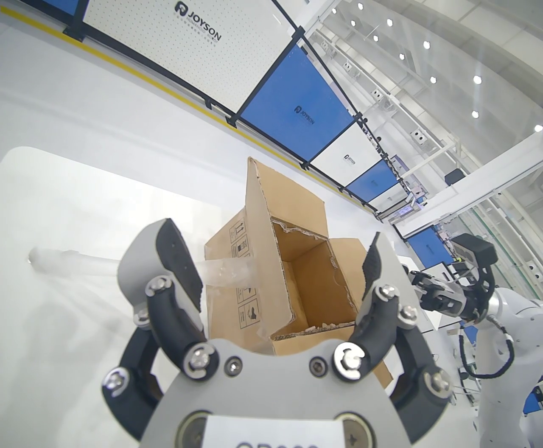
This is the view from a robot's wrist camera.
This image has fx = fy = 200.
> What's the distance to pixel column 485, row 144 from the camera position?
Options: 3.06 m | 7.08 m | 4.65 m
4.65 m
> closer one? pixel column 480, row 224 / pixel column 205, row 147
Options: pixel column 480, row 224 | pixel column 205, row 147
pixel column 205, row 147
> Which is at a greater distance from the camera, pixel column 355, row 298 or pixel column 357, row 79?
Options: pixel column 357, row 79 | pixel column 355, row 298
pixel column 357, row 79
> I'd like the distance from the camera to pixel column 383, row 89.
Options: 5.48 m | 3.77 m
5.48 m
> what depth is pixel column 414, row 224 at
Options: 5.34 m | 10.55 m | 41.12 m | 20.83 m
5.34 m
